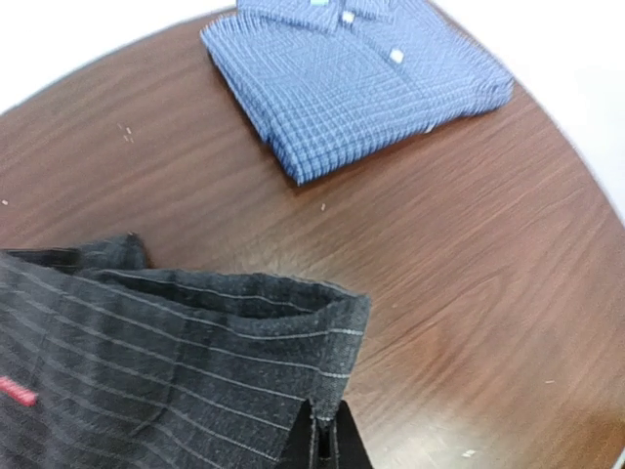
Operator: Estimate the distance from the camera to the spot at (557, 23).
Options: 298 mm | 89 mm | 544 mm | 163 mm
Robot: 298 mm
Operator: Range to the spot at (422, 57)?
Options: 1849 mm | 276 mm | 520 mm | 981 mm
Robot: 276 mm
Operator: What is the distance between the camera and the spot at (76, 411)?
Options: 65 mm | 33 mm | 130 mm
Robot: 130 mm
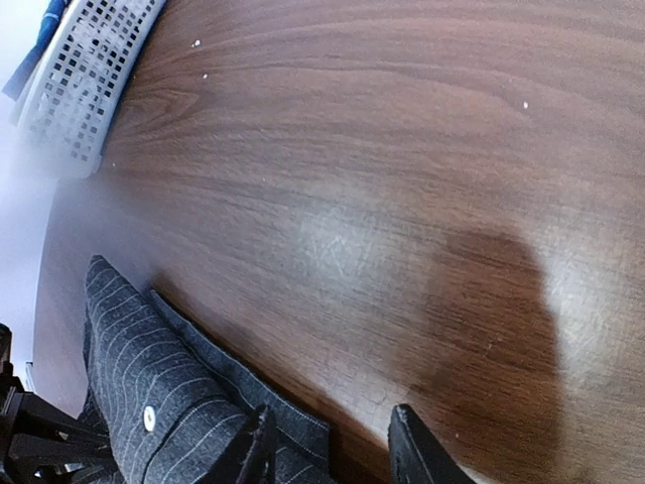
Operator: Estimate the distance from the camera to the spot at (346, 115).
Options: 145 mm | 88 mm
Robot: 145 mm
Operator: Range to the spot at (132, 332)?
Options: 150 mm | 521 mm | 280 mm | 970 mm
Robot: 150 mm
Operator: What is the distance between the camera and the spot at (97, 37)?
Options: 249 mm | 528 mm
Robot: 249 mm
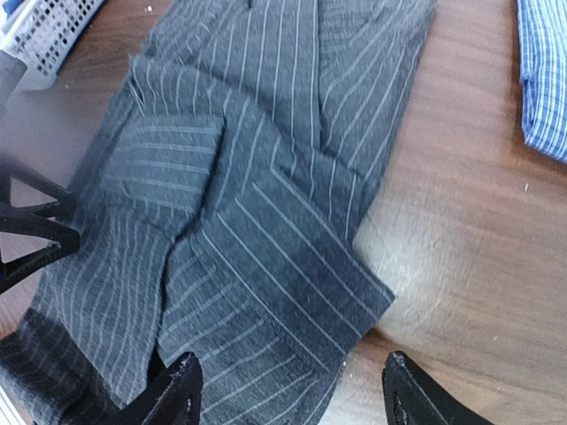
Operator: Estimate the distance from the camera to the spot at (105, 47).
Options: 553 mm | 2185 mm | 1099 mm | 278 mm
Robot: 278 mm
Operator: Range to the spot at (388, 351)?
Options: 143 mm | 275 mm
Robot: 143 mm
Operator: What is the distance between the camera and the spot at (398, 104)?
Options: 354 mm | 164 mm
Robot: 164 mm
